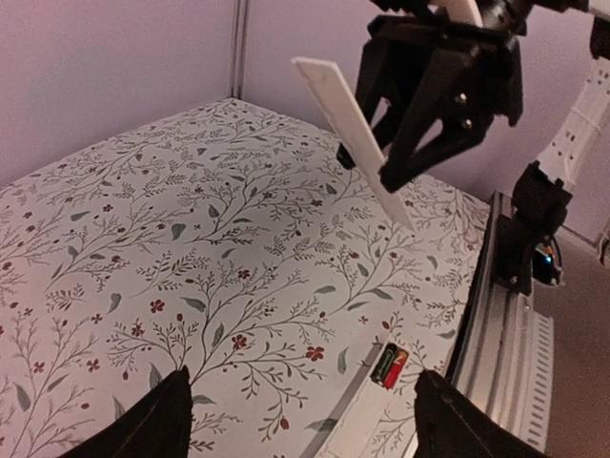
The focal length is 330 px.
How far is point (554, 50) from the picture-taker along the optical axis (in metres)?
0.420

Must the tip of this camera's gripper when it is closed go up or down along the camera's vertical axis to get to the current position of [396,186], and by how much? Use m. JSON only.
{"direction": "up", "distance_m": 0.072}

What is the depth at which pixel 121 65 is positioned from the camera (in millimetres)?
541

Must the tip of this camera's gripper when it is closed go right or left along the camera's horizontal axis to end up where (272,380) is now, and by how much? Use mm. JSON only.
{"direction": "left", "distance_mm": 28}

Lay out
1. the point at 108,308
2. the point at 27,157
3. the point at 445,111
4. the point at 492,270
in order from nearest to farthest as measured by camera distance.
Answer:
the point at 445,111, the point at 108,308, the point at 492,270, the point at 27,157

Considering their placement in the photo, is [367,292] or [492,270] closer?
[367,292]

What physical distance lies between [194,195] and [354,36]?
493 millimetres

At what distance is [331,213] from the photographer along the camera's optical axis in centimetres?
47.8

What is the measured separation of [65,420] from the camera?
0.636ft

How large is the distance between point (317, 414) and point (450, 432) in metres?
0.214

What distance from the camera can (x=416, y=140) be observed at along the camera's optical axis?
0.152 meters

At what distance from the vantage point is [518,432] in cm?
23.2

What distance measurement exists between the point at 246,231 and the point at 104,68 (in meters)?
0.460

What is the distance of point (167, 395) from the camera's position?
0.248 feet

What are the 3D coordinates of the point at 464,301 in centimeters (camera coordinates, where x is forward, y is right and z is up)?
(37.4, 20.7, -9.7)

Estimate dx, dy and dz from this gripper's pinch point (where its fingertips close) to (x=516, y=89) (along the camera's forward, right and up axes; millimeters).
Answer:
(48, 117, 126)

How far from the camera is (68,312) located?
27.7cm

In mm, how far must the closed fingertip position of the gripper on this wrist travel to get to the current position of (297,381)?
200

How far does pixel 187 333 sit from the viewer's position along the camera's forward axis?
293mm

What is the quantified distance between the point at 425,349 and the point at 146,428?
0.313 m

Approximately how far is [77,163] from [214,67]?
0.448 m

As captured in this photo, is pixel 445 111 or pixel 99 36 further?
pixel 99 36

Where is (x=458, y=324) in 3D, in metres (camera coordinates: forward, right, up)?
(0.346, 0.186, -0.119)

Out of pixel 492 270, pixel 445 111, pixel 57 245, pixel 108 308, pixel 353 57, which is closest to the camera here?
pixel 445 111

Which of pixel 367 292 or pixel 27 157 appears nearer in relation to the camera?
pixel 367 292

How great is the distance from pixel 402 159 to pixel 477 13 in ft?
0.318

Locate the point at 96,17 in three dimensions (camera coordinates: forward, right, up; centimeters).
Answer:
(43.9, -38.6, 38.8)
